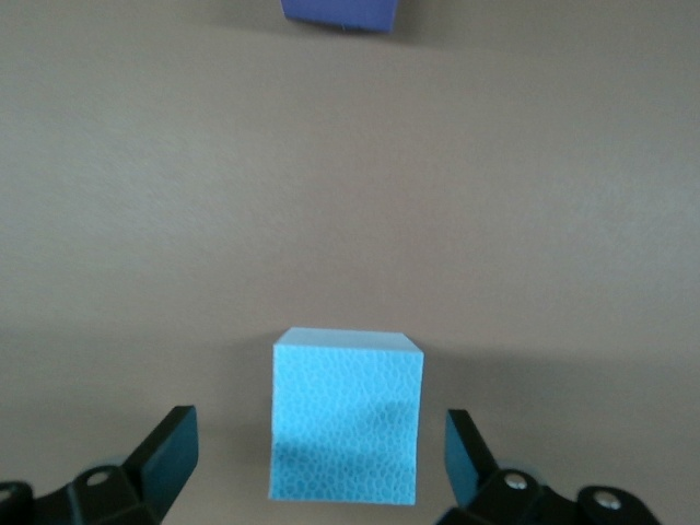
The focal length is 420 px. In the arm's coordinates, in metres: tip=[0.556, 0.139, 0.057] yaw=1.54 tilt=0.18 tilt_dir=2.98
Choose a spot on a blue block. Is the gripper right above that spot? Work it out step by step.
Blue block: pixel (346, 394)
Going straight down, the gripper lands at: (324, 418)
Gap right in the image ≈ 0.008 m
Gap up in the image ≈ 0.008 m
Image right, in the arm's axes = (cos(yaw), sin(yaw)) = (cos(1.54), sin(1.54)) = (0.031, 1.000)
Image up, in the arm's axes = (-sin(yaw), cos(yaw)) = (-1.000, 0.031)
Move = gap right * image right + gap up * image up = 0.008 * (0.031, 1.000) + 0.008 * (-1.000, 0.031) = (-0.008, 0.008) m
Goal = tip + move = (0.556, 0.139) + (-0.008, 0.008) = (0.548, 0.147) m
Distance to move = sqrt((-0.008)^2 + 0.008^2) = 0.011 m
Lined up (within 0.02 m)? 0.011 < 0.02, so yes
